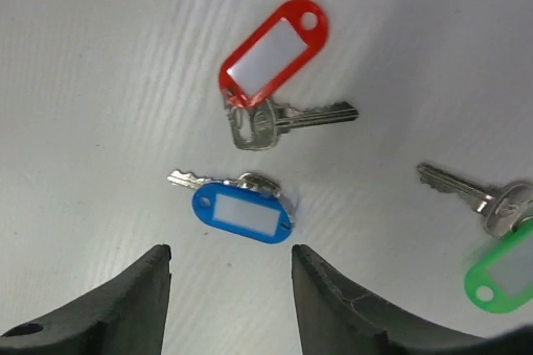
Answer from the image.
need width of the red-tagged key near <293, 34>
(Unit: centimeters)
=> 2.1
The red-tagged key near <293, 34>, length end to end in centimeters?
=> 4.8
